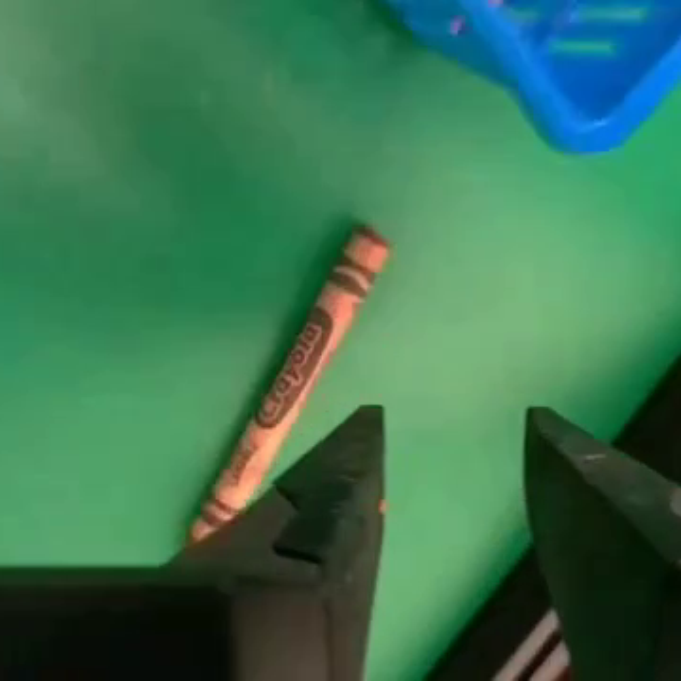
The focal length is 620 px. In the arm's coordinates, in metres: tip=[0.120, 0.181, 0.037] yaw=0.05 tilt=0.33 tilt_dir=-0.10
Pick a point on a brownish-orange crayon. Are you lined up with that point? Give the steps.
Brownish-orange crayon: pixel (288, 379)
Spot straight below the gripper: (392, 343)
Gap right in the picture ≈ -0.026 m
Gap up in the picture ≈ -0.003 m
Picture right, in the arm's axes = (cos(yaw), sin(yaw)) = (cos(0.05), sin(0.05)) = (0.999, 0.050)
Picture up, in the arm's axes = (-sin(yaw), cos(yaw)) = (-0.050, 0.999)
Move = gap right × picture right + gap up × picture up = -0.026 × (0.999, 0.050) + (-0.003) × (-0.050, 0.999) = (-0.026, -0.004) m
Target = tip + move = (0.120, 0.181) + (-0.026, -0.004) = (0.094, 0.177) m
Length of the move = √((-0.026)² + (-0.004)²) = 0.026 m
Lined up (within 0.02 m)? 0.026 ≥ 0.02, so no
